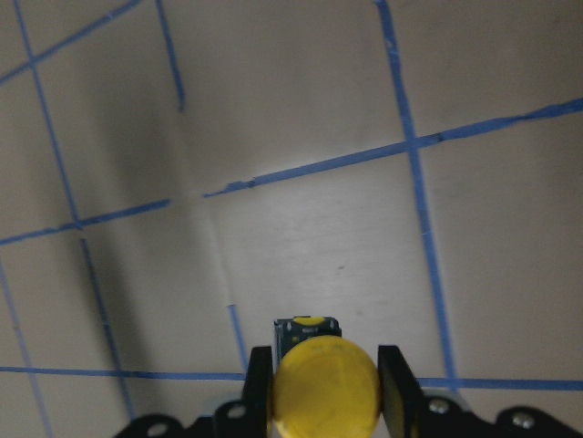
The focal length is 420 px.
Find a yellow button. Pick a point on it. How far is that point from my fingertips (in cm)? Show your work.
Where the fingertips would meet: at (324, 371), depth ≈ 16.0 cm
Yellow button: at (326, 387), depth ≈ 13.9 cm
Forward = object depth - fingertip depth = 13.9 - 16.0 = -2.1 cm
Right of the fingertips ≈ -0.1 cm
Down from the fingertips ≈ -0.3 cm
Total distance = sqrt(forward^2 + right^2 + down^2) = sqrt((-2.1)^2 + (-0.1)^2 + (-0.3)^2) = 2.1 cm
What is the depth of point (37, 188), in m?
0.647
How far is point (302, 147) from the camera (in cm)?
44.0
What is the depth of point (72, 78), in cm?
56.5
